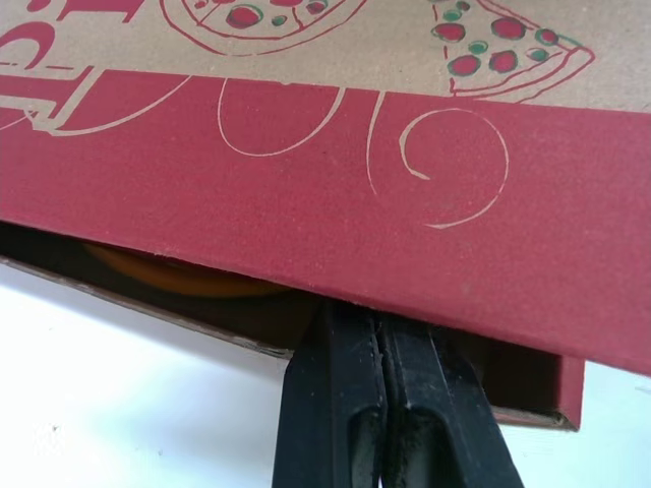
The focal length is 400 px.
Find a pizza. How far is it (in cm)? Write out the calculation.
Position in the image: (500, 56)
Endpoints: (439, 44), (592, 60)
Apparent size = √((592 − 439)² + (60 − 44)²) = 154 px
Actual size ≈ 3.3 cm
Distance from the camera = focal length × actual size / apparent size = 400 × 3.3 / 154 = 8.6 cm
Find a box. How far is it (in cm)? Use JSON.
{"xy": [434, 162], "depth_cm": 7.8}
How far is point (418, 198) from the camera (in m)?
0.074
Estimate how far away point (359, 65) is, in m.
0.096
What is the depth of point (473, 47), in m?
0.092
